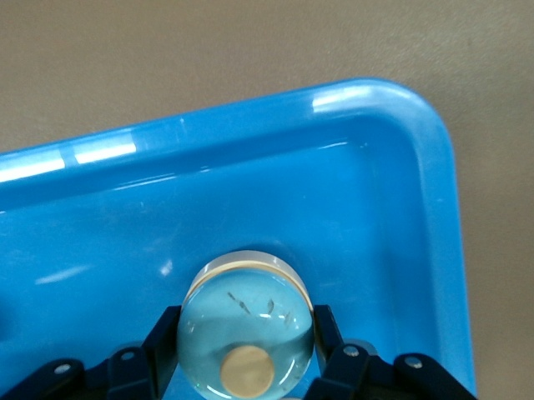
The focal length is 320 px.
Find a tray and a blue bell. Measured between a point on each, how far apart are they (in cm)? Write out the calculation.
Tray: pixel (392, 191), depth ≈ 14.6 cm
Blue bell: pixel (245, 322), depth ≈ 12.0 cm
Gap across the image ≈ 8.2 cm
Depth gap = 14.6 - 12.0 = 2.6 cm
Straight-line distance = √(gap across the image² + depth gap²) = √(8.2² + 2.6²) = 8.6 cm
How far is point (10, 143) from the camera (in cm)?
16.0
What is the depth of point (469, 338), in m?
0.141
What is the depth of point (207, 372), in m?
0.121
